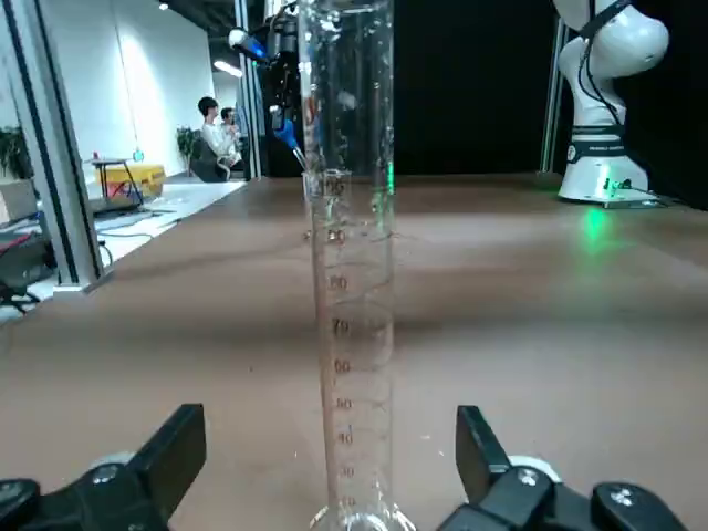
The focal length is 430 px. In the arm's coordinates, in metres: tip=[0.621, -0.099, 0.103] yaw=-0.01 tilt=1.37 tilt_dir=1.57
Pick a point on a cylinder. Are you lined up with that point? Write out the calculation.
Cylinder: pixel (357, 332)
Going straight down, the gripper lands at: (333, 410)
Error right in the picture ≈ 0.010 m
Error up in the picture ≈ 0.008 m
Picture right, in the arm's axes = (cos(yaw), sin(yaw)) = (cos(-0.01), sin(-0.01)) = (1.000, -0.010)
Picture up, in the arm's axes = (-sin(yaw), cos(yaw)) = (0.010, 1.000)
Move = error right × picture right + error up × picture up = 0.010 × (1.000, -0.010) + 0.008 × (0.010, 1.000) = (0.010, 0.008) m
Goal = tip + move = (0.621, -0.099) + (0.010, 0.008) = (0.631, -0.091) m
Distance to move = √(0.010² + 0.008²) = 0.013 m
Lined up (within 0.02 m)? 0.013 < 0.02, so yes
